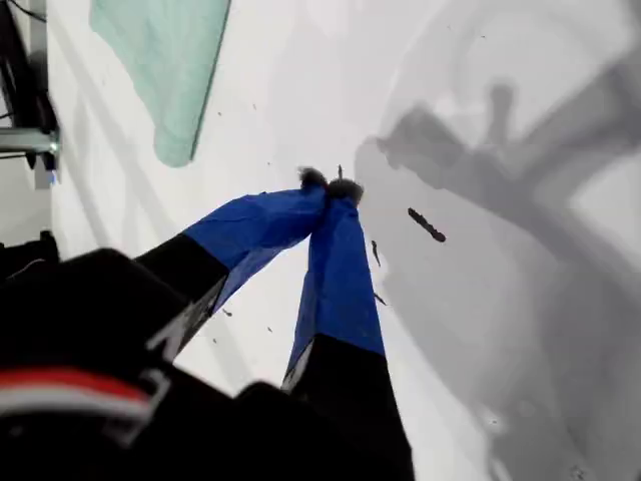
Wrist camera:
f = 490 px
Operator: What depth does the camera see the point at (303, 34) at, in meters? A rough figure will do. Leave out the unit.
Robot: 0.19
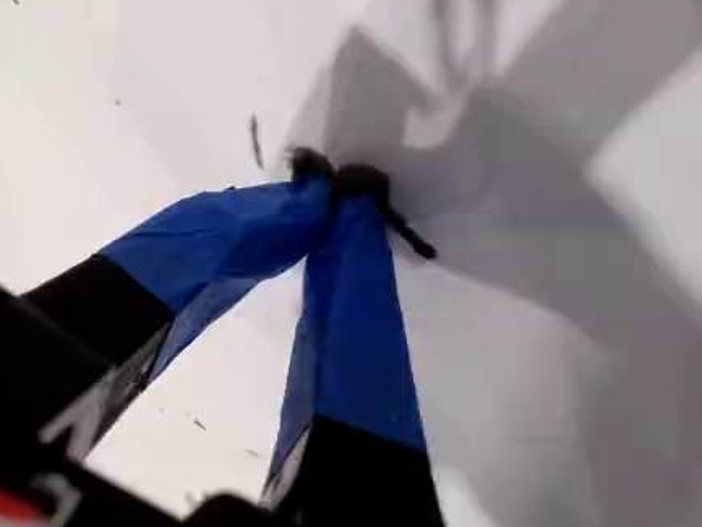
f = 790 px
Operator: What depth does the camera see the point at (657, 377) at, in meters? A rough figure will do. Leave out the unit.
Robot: 0.14
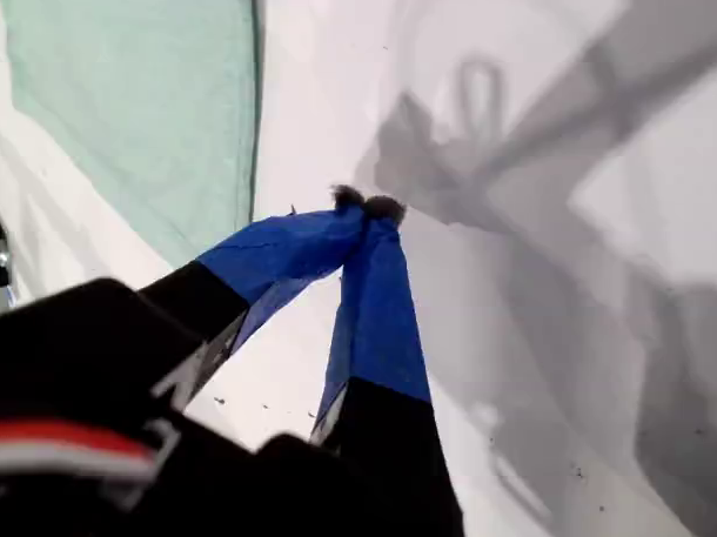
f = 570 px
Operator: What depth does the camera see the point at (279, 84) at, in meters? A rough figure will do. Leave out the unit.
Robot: 0.21
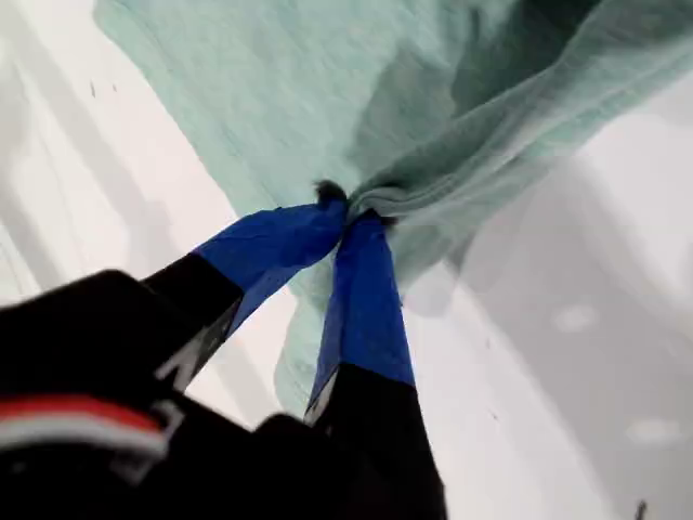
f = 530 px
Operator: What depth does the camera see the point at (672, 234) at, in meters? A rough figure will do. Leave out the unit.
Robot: 0.16
